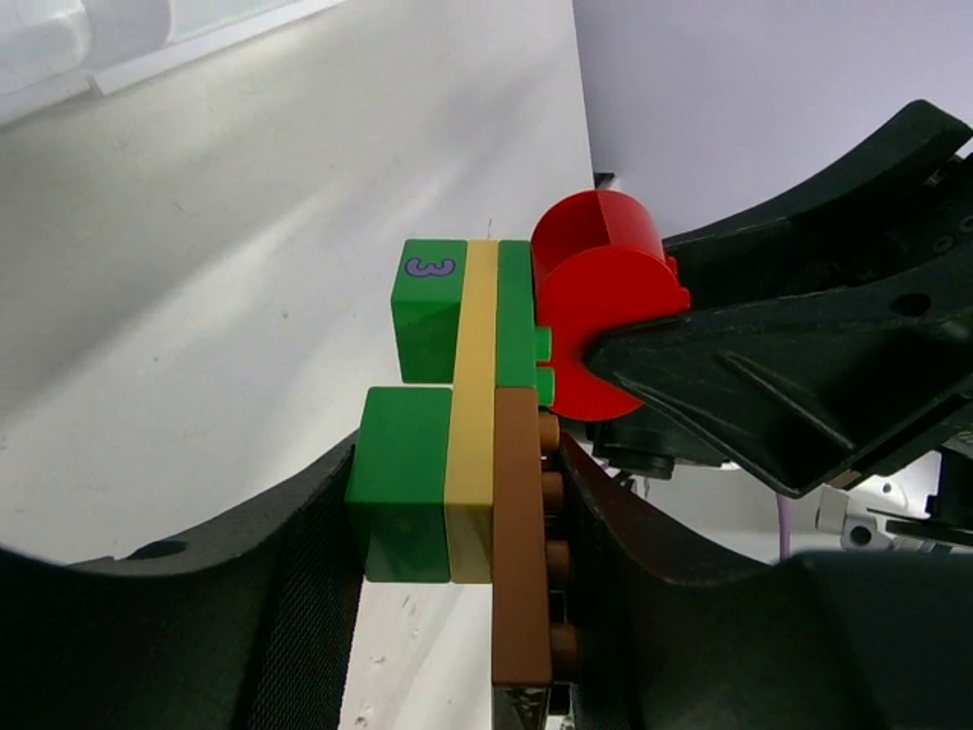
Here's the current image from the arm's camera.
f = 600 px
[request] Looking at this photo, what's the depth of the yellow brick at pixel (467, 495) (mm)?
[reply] 111 mm
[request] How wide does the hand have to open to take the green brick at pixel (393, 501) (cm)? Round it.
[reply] 2 cm
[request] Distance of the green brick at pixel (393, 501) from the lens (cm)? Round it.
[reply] 11 cm
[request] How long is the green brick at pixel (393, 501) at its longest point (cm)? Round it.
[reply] 4 cm
